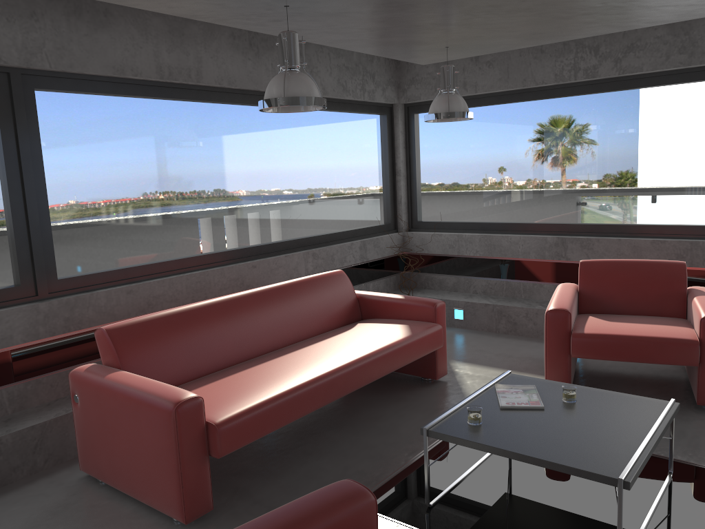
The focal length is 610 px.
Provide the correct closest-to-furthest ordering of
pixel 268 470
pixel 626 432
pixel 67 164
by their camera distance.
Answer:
pixel 626 432
pixel 268 470
pixel 67 164

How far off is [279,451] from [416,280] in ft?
12.3

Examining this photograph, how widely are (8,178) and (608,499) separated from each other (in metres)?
3.97

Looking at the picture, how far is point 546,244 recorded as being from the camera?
6.21m

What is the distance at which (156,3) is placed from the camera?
10.6ft

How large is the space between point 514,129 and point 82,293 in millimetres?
4504

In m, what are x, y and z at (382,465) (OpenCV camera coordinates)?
(0.18, 1.18, 3.58)

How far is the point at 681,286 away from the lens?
476 cm

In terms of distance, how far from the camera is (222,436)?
9.98 feet

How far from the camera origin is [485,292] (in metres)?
6.72

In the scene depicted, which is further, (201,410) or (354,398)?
(354,398)

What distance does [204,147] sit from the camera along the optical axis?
16.8ft

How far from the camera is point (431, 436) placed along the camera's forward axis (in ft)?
9.97

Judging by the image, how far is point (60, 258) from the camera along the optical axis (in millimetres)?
4210

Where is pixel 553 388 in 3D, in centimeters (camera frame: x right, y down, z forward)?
(116, 72, 352)

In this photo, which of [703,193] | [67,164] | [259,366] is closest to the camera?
[259,366]

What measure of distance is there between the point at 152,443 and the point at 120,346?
75 cm

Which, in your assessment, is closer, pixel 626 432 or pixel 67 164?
pixel 626 432

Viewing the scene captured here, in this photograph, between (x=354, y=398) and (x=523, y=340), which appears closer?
(x=354, y=398)

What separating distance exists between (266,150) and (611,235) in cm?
340

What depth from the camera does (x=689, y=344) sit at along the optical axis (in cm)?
403

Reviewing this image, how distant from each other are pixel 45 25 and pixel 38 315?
1.86 meters

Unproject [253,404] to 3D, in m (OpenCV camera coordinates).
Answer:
(-0.53, 0.74, 3.25)
